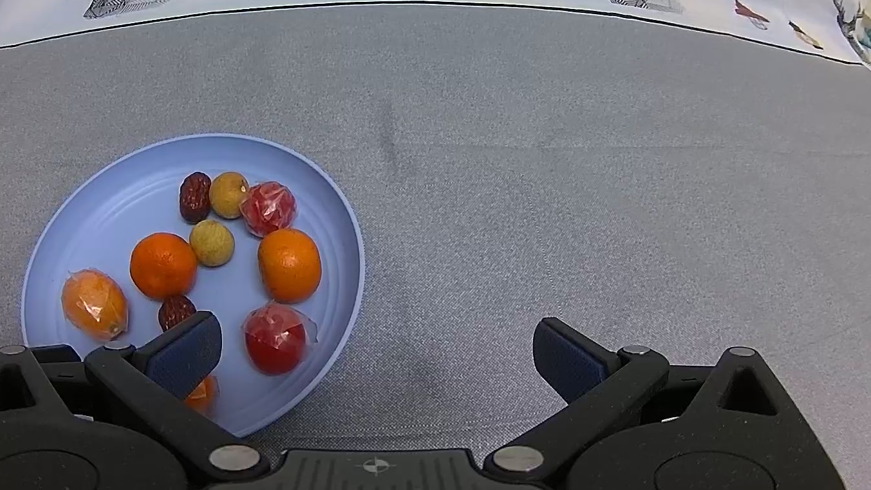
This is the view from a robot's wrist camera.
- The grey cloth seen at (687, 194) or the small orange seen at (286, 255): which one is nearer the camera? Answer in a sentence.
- From the camera's viewpoint, the closer of the grey cloth seen at (687, 194) and the small orange seen at (286, 255) is the small orange.
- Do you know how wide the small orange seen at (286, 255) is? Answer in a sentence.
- The span of the small orange seen at (286, 255) from edge to edge is 1.3 inches.
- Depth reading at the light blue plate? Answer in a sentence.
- From where the picture was taken, the light blue plate is about 11.3 inches away.
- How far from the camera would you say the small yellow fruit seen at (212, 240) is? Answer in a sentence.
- From the lens, the small yellow fruit seen at (212, 240) is about 9.9 inches away.
